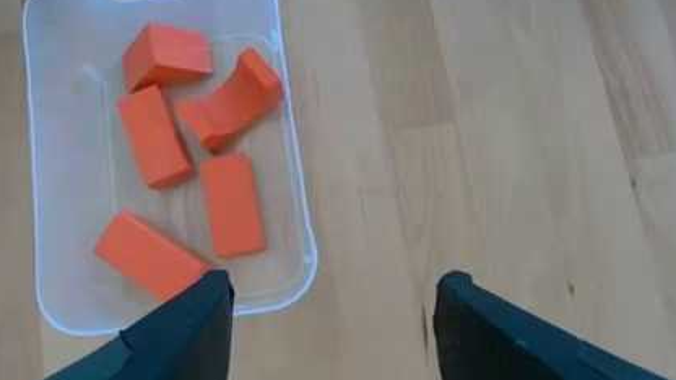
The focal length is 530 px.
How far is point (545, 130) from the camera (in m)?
0.329
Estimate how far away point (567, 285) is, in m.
0.309
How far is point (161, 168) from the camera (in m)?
0.330
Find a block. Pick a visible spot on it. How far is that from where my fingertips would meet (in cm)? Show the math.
Where the fingertips would meet: pixel (331, 300), depth ≈ 11.0 cm
Block: pixel (150, 259), depth ≈ 30.5 cm
Forward = object depth - fingertip depth = 30.5 - 11.0 = 19.5 cm
Right of the fingertips ≈ -8.7 cm
Down from the fingertips ≈ 1.0 cm
Straight-line distance = √(forward² + right² + down²) = √(19.5² + (-8.7)² + 1.0²) = 21.4 cm
